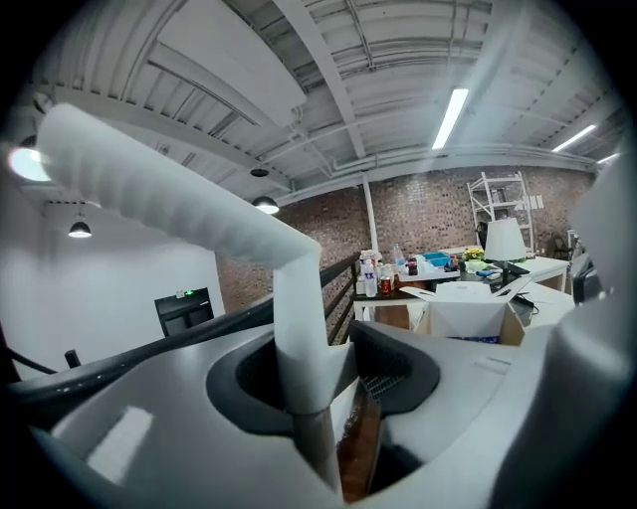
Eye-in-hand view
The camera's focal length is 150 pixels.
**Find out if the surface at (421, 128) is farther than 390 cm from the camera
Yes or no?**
No

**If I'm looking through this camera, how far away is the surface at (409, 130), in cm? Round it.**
200 cm

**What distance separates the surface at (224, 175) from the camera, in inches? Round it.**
110 in

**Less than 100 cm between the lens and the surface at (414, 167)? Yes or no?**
No

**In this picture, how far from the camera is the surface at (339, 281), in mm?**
3365 mm

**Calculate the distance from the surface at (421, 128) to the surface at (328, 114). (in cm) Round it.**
169 cm

